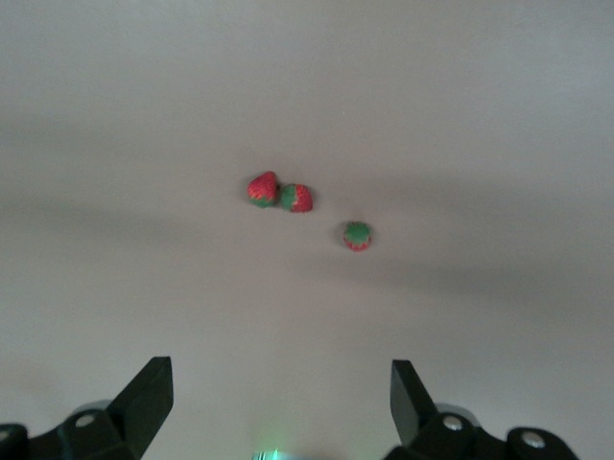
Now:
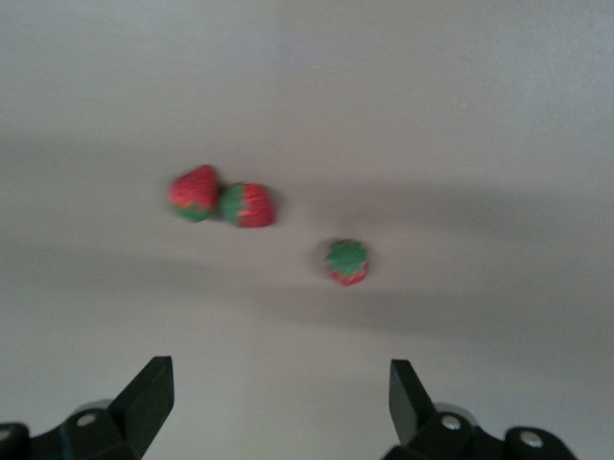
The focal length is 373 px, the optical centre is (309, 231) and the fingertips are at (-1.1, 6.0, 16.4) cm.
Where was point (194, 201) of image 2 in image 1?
[263, 195]
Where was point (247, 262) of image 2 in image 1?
[292, 234]
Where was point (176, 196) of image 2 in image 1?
[251, 192]
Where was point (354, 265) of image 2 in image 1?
[362, 237]
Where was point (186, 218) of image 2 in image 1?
[257, 205]
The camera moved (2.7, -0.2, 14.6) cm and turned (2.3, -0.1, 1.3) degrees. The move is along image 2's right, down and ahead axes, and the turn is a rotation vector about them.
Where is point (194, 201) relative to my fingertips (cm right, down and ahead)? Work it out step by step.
Same point in image 1: (263, 195)
Lens distortion: small
Without the rotation = (263, 195) rotated by (-2.3, 0.1, -1.3) degrees = (263, 211)
Shift in x = 263 − 194 = 69 px
Pixels from centre = 263 − 309 = -46 px
Depth = (focal length × move right − pixels from centre × move ahead) / shift = (373 × 2.7 − (-46) × 14.6) / 69 = (1007.1 − (-671.6)) / 69 = 1678.7 / 69 = 24.3 cm
Right of the camera = (x − centre x) × depth / focal length = (194 − 309) × 24.3 / 373 = -7.5 cm
Down from the camera = (y − centre y) × depth / focal length = (201 − 231) × 24.3 / 373 = -2.0 cm
Offset = (right, down, depth) − fingertips = (-7.5, -2.0, 24.3) − (-1.1, 6.0, 16.4) = (-6.4, -8.0, 7.9) cm
Between the fingers? no
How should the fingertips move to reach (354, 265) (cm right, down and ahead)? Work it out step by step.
Same point in image 1: (362, 237)
Lens distortion: small
Without the rotation = (362, 237) rotated by (-2.3, 0.1, -1.3) degrees = (363, 251)
Shift in y = 251 − 265 = -14 px
Pixels from centre = 251 − 231 = 20 px
Depth = (focal length × move down − pixels from centre × move ahead) / shift = (373 × (-0.2) − 20 × 14.6) / (-14) = (-74.6 − 292) / (-14) = -366.6 / (-14) = 26.2 cm
Right of the camera = (x − centre x) × depth / focal length = (354 − 309) × 26.2 / 373 = 3.2 cm
Down from the camera = (y − centre y) × depth / focal length = (265 − 231) × 26.2 / 373 = 2.4 cm
Offset = (right, down, depth) − fingertips = (3.2, 2.4, 26.2) − (-1.1, 6.0, 16.4) = (4.3, -3.6, 9.8) cm
Between the fingers? no
